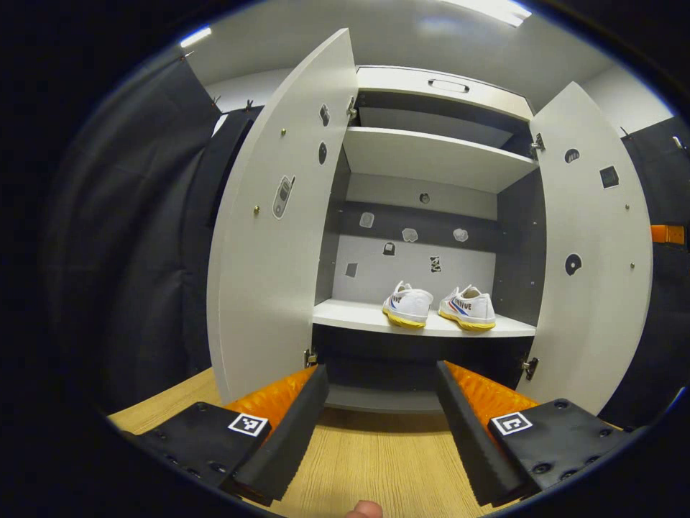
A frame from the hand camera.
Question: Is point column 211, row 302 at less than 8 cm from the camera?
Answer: Nope

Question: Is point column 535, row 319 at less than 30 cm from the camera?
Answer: Nope

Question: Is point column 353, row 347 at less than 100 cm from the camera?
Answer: Yep

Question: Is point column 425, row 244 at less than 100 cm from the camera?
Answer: Yep

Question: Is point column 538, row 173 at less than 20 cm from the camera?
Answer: Nope

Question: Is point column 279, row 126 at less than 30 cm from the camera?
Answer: Yep

